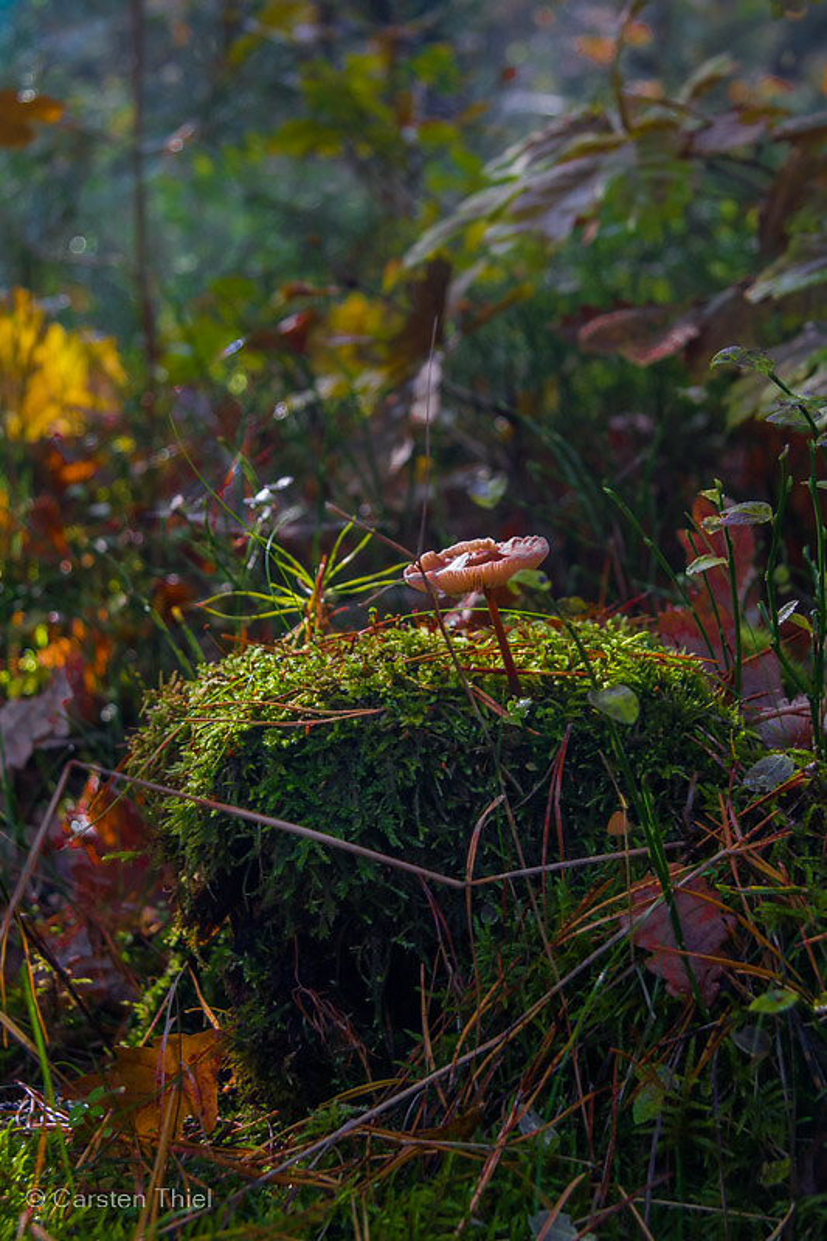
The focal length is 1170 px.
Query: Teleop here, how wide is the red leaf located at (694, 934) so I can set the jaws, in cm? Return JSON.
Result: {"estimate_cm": 4.2}
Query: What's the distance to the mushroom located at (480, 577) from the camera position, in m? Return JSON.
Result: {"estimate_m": 0.389}
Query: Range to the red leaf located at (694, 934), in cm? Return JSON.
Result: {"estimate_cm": 37.5}
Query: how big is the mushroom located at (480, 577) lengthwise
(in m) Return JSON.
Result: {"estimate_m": 0.053}
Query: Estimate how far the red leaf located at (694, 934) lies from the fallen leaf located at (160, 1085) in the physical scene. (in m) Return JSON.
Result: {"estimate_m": 0.185}
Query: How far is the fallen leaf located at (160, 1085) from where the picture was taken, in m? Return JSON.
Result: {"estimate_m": 0.392}
